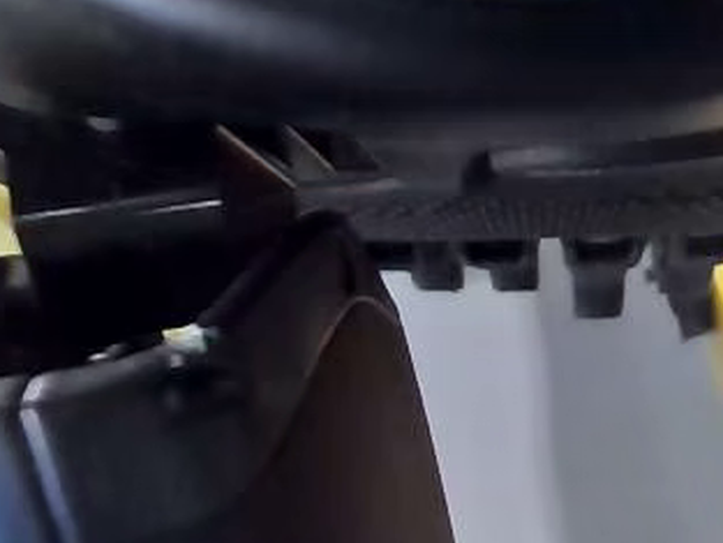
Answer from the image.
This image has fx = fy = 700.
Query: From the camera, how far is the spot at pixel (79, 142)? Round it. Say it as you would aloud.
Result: seven centimetres
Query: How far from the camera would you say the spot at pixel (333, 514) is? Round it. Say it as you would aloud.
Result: six centimetres
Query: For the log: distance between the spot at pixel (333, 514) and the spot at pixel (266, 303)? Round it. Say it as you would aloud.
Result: two centimetres
